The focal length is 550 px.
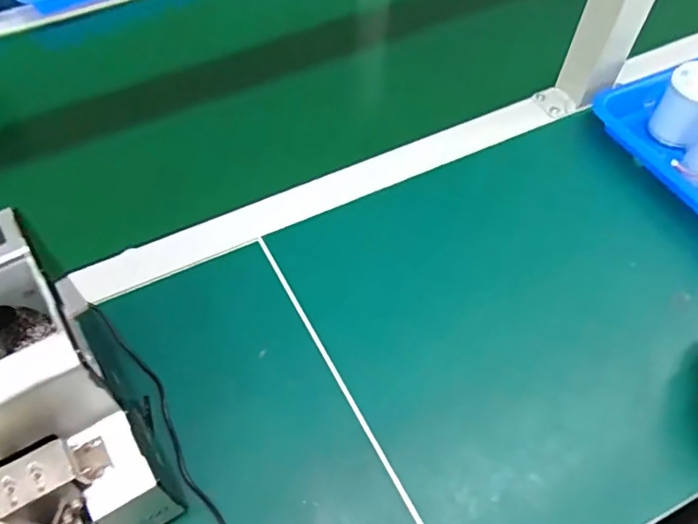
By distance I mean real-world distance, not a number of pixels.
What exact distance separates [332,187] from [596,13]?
291 mm

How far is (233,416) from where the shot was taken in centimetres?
40.2

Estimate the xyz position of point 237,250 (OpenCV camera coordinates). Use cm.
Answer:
(-10.3, -0.9, 49.9)

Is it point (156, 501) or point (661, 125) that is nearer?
point (156, 501)

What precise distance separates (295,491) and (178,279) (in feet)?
0.70

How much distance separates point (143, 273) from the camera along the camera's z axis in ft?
1.56

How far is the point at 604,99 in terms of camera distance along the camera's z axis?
57.8 cm

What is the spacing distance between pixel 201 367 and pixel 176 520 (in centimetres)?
11.6

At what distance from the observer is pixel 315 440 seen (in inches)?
15.52

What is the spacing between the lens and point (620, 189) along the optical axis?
21.40 inches

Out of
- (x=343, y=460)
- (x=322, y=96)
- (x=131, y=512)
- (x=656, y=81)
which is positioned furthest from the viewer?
(x=322, y=96)

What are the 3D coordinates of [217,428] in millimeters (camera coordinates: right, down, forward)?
(-99, 125, 395)

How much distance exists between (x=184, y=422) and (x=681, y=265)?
432 millimetres

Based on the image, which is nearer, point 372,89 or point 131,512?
point 131,512

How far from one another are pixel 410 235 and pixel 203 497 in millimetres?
299

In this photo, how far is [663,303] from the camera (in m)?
0.47

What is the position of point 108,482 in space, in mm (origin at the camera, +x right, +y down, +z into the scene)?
(-138, 126, 296)

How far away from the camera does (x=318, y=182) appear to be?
543mm

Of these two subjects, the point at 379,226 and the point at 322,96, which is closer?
the point at 379,226

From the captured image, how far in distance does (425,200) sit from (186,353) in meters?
0.27

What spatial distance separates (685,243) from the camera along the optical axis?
1.634 feet

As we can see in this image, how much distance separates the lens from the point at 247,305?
458mm

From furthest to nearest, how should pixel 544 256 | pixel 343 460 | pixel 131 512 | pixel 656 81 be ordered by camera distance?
pixel 656 81, pixel 544 256, pixel 343 460, pixel 131 512
